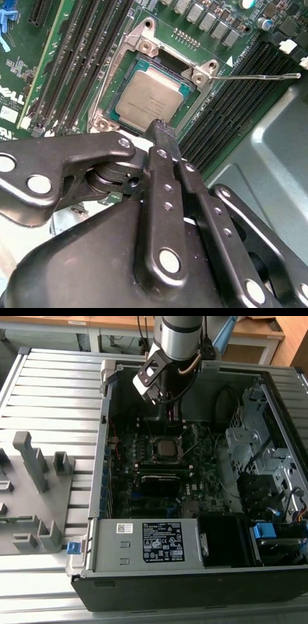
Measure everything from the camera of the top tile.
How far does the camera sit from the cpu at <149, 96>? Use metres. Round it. 0.19 metres from the camera.
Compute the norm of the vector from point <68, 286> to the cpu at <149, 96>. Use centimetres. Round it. roughly 16 centimetres
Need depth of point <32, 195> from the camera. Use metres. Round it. Around 0.06 metres.
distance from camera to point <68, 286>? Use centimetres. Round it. It's 5 centimetres away.
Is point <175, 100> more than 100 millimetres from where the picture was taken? yes
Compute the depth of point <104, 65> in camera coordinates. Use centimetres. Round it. About 19 centimetres.
